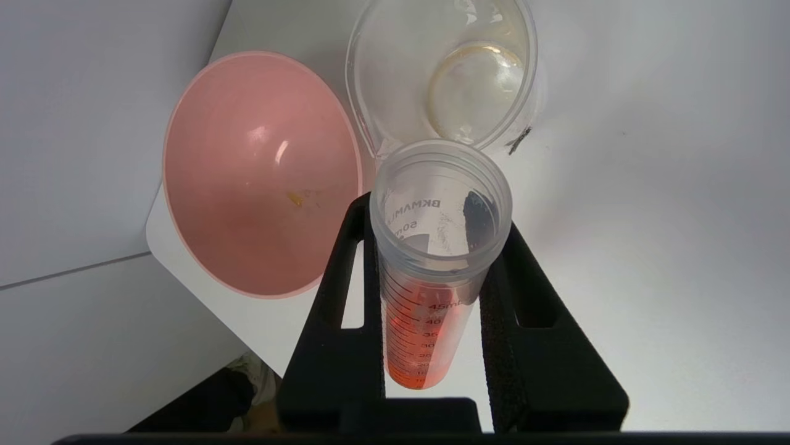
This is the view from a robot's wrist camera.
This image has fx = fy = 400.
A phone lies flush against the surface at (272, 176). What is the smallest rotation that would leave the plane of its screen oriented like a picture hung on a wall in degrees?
61
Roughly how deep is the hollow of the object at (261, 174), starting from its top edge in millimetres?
69
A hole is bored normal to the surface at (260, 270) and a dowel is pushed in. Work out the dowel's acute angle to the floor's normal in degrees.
75
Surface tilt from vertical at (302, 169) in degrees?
85
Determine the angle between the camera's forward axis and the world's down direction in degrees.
23
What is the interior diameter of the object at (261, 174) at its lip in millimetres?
134
